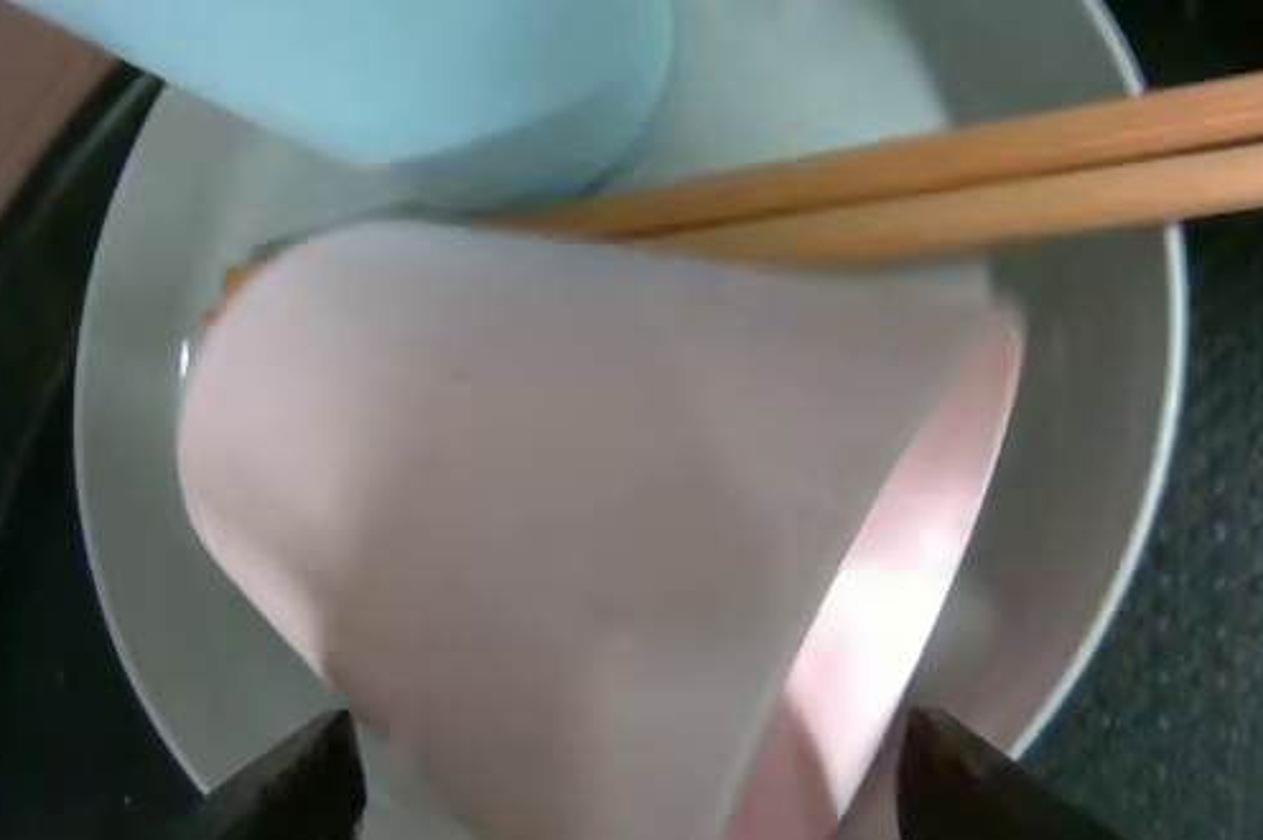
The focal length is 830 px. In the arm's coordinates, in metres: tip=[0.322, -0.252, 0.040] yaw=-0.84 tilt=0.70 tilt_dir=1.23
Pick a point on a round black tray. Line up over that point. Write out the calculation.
Round black tray: at (1248, 736)
Where the gripper would land: (730, 704)
Error right in the image ≈ 0.072 m
Error up in the image ≈ 0.000 m
Image right, in the arm's axes = (cos(yaw), sin(yaw)) = (cos(-0.84), sin(-0.84)) = (0.667, -0.745)
Image up, in the arm's axes = (-sin(yaw), cos(yaw)) = (0.745, 0.667)
Move = error right * image right + error up * image up = 0.072 * (0.667, -0.745) + 0.000 * (0.745, 0.667) = (0.048, -0.054) m
Goal = tip + move = (0.322, -0.252) + (0.048, -0.054) = (0.370, -0.306) m
Length of the move = sqrt(0.048^2 + (-0.054)^2) = 0.072 m
Already lined up (within 0.02 m)? 0.072 >= 0.02, so no
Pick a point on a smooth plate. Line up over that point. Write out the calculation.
Smooth plate: at (805, 77)
Where the gripper would land: (730, 704)
Error right in the image ≈ 0.016 m
Error up in the image ≈ 0.105 m
Image right, in the arm's axes = (cos(yaw), sin(yaw)) = (cos(-0.84), sin(-0.84)) = (0.667, -0.745)
Image up, in the arm's axes = (-sin(yaw), cos(yaw)) = (0.745, 0.667)
Move = error right * image right + error up * image up = 0.016 * (0.667, -0.745) + 0.105 * (0.745, 0.667) = (0.089, 0.058) m
Goal = tip + move = (0.322, -0.252) + (0.089, 0.058) = (0.411, -0.194) m
Length of the move = sqrt(0.089^2 + 0.058^2) = 0.106 m
Already lined up (within 0.02 m)? 0.106 >= 0.02, so no
